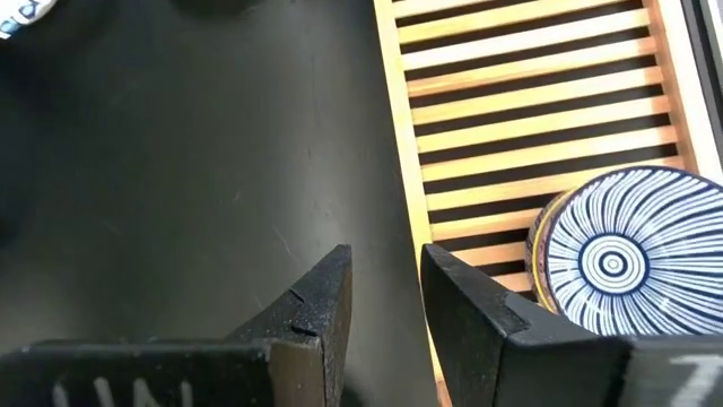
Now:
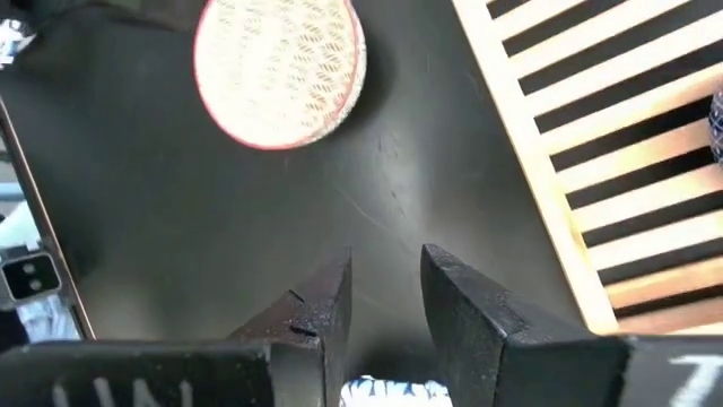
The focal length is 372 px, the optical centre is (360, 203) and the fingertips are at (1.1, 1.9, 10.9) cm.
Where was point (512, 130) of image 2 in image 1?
[411, 214]
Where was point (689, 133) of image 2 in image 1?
[513, 249]
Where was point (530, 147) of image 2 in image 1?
[421, 231]
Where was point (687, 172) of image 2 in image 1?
[507, 274]
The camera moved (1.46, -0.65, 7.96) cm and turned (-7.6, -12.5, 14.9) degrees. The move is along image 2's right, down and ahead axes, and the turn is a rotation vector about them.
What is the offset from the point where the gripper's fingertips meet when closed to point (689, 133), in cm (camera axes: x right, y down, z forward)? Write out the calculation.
In image 1: (513, 249)
Lens distortion: small
Without the rotation = (513, 249) rotated by (7.6, 12.5, -14.9) degrees = (619, 145)
Disparity in x = 619 − 689 = -70 px
Pixels from centre = 619 − 360 = 259 px
Depth = (focal length × move right − pixels from centre × move ahead) / disparity = (372 × 1.46 − 259 × 7.96) / (-70) = (543.12 − 2061.64) / (-70) = -1518.52 / (-70) = 21.7 cm
Right of the camera ≈ 19.6 cm
Down from the camera ≈ -4.1 cm
From the fingertips = (right, down, depth) − fingertips = (19.6, -4.1, 21.7) − (1.1, 1.9, 10.9) = (18.5, -6.0, 10.8) cm
If I closed now, would that point be between the fingertips? no
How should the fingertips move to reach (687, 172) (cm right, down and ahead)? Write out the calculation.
In image 1: (507, 274)
Lens distortion: small
Without the rotation = (507, 274) rotated by (7.6, 12.5, -14.9) degrees = (617, 174)
Disparity in x = 617 − 687 = -70 px
Pixels from centre = 617 − 360 = 257 px
Depth = (focal length × move right − pixels from centre × move ahead) / disparity = (372 × 1.46 − 257 × 7.96) / (-70) = (543.12 − 2045.72) / (-70) = -1502.6 / (-70) = 21.5 cm
Right of the camera ≈ 19.2 cm
Down from the camera ≈ -1.8 cm
From the fingertips = (right, down, depth) − fingertips = (19.2, -1.8, 21.5) − (1.1, 1.9, 10.9) = (18.1, -3.7, 10.6) cm
If I closed now, would that point be between the fingertips? no
